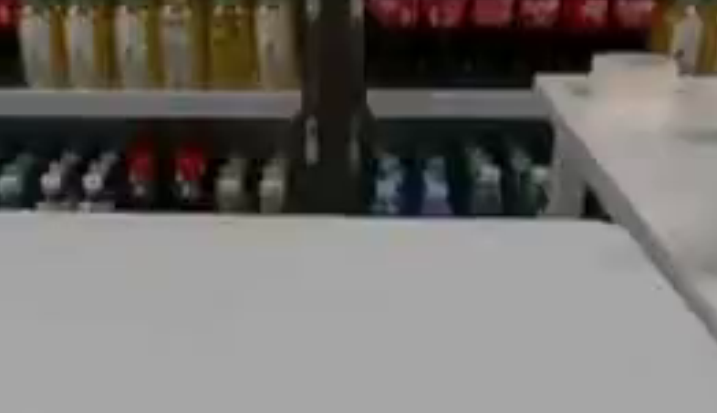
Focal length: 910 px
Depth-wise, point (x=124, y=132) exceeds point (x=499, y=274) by 103.2 centimetres.
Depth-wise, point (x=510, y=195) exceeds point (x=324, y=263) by 87.6 centimetres.
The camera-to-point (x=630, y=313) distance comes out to 53.9 centimetres.
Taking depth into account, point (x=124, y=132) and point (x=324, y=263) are 111.4 centimetres apart.
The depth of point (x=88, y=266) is 58.1 centimetres.
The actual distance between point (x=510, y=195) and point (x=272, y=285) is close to 95.6 centimetres.
